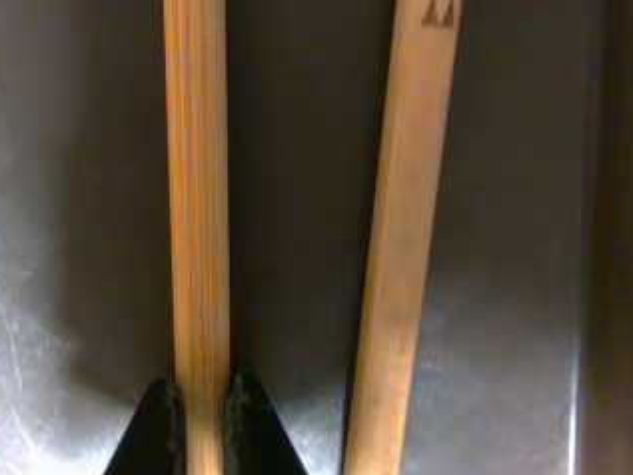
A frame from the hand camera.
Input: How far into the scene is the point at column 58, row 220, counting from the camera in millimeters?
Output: 88
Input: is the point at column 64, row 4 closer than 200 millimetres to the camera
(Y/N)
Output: Y
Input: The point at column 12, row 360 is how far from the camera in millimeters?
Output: 93
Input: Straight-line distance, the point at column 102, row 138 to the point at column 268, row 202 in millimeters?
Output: 25
